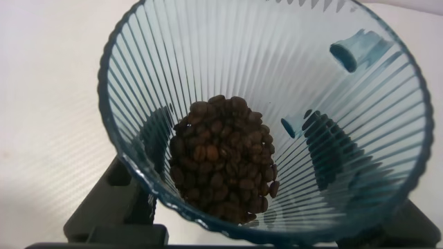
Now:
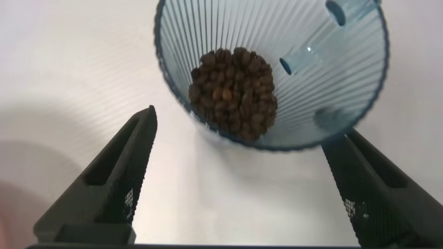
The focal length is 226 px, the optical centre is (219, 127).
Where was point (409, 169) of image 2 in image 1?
hidden
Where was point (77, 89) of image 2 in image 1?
[38, 167]
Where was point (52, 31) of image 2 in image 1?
[10, 105]
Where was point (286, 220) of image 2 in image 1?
out of view
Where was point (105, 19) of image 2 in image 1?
[71, 87]
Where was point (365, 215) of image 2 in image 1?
on the gripper
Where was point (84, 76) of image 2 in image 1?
[46, 151]
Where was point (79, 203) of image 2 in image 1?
on the gripper
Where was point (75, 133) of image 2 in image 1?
[35, 219]
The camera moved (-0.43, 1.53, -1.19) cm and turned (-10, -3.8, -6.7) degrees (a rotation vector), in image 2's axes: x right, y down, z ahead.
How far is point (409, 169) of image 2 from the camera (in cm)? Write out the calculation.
Match in image 1: hidden, so can't triangulate
Estimated depth ≈ 19.4 cm
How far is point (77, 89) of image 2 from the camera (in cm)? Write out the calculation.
Match in image 1: (38, 167)
Lens distortion: small
With the camera's turn undone = (38, 167) rotated by (10, 3.8, 6.7) degrees = (62, 107)
Disparity in y = 107 - 89 = 18 px
Pixels from centre = 107 - 127 = -20 px
Depth = (focal length * move down - pixels from centre * move ahead) / disparity = (226 * 1.53 - (-20) * (-1.19)) / 18 = (345.78 - 23.8) / 18 = 321.98 / 18 = 17.9 cm
